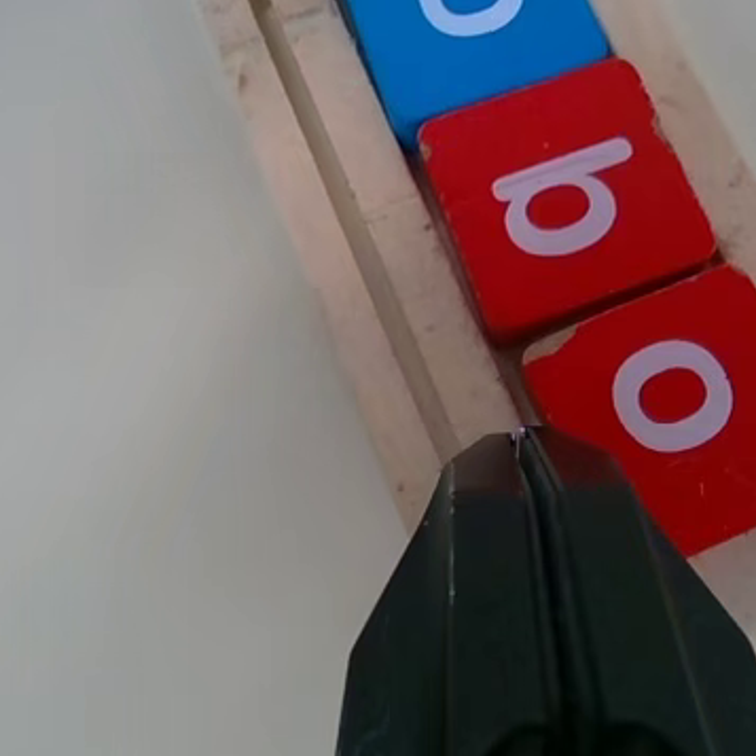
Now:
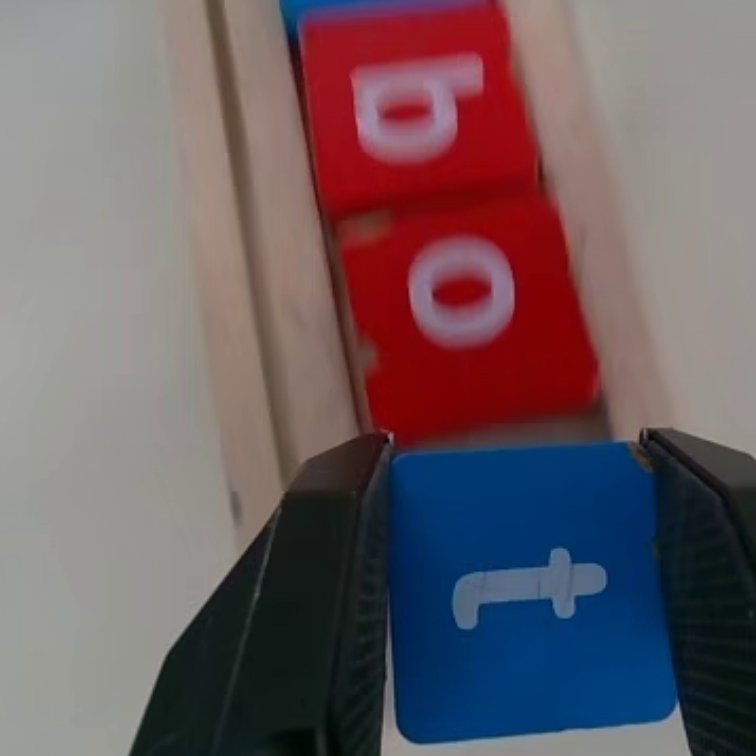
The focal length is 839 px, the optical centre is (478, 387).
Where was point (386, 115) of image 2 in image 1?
moved
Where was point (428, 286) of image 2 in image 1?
moved
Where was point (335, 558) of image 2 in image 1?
on the gripper
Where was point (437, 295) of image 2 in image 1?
moved
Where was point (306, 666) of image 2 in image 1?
on the gripper
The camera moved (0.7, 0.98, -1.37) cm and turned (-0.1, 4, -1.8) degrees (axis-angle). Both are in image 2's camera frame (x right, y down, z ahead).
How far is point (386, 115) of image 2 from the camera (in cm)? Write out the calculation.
In image 1: it moved, so can't triangulate
Depth ≈ 11.4 cm
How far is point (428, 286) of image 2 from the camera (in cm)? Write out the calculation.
In image 1: it moved, so can't triangulate
Depth ≈ 10.9 cm
